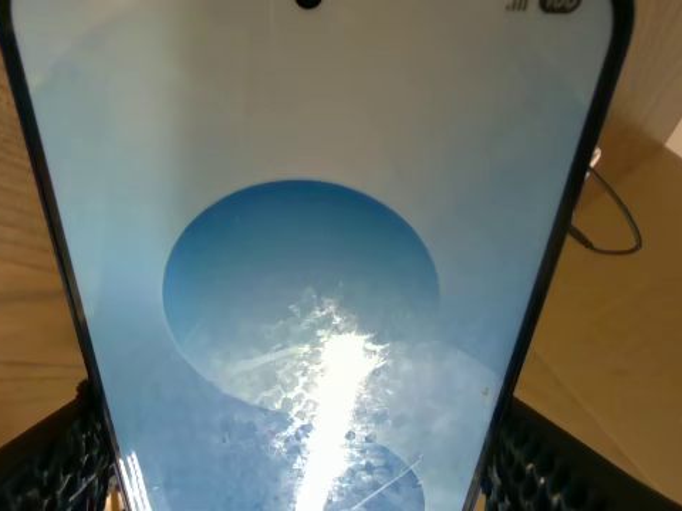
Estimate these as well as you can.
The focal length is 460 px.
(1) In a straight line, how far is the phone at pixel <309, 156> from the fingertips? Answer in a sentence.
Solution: The distance separating the phone at pixel <309, 156> from the fingertips is 2.2 in.
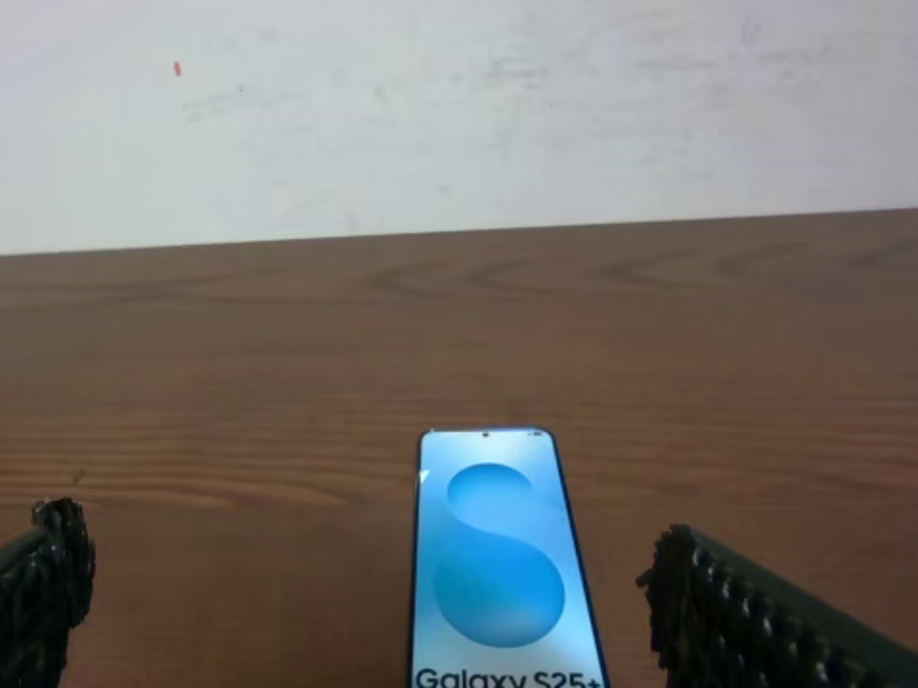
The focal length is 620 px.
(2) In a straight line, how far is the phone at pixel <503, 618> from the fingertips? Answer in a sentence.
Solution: The distance separating the phone at pixel <503, 618> from the fingertips is 7.3 in.
